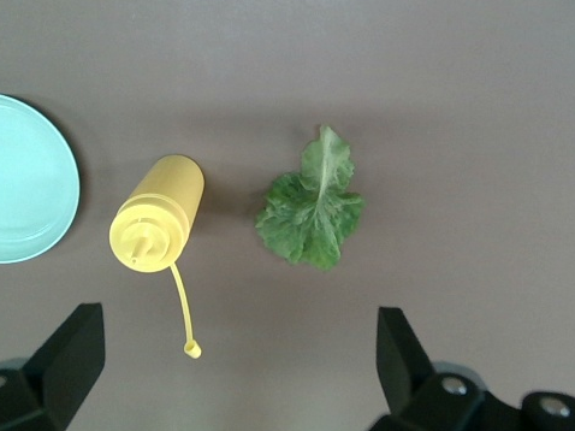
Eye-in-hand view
<question>Would it be wrong to say the yellow squeeze bottle at <150, 226> is in the right half of the picture?</question>
<answer>yes</answer>
<question>To move the leaf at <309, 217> onto the spot of the yellow squeeze bottle at <150, 226> by the shortest path, which way does it go in the image, left or right?</question>
<answer>left</answer>
<question>Scanning the camera image from right to left, does the leaf show up later than the gripper?</question>
<answer>no</answer>
